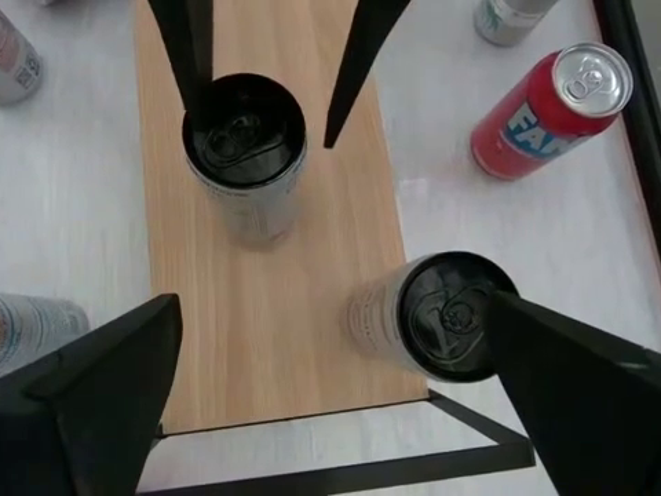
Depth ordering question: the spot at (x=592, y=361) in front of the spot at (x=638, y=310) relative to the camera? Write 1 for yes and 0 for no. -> 1
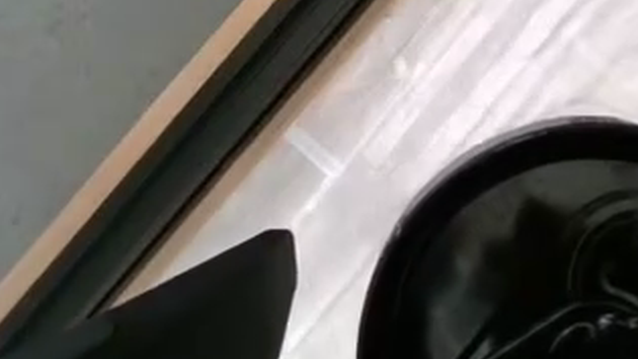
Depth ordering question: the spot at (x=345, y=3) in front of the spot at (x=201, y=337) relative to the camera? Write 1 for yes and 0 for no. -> 0
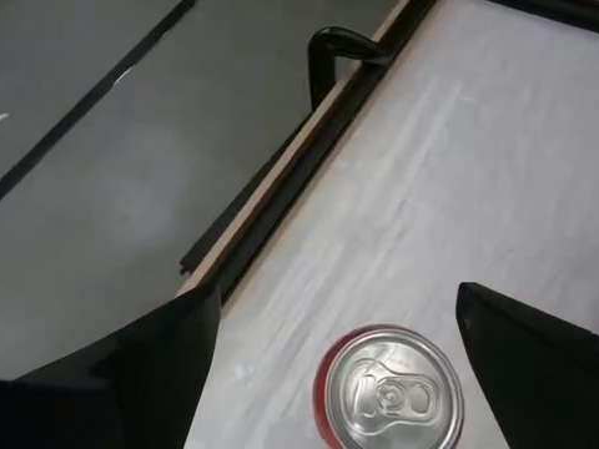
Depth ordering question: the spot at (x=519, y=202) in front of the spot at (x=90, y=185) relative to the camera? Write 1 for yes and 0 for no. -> 1
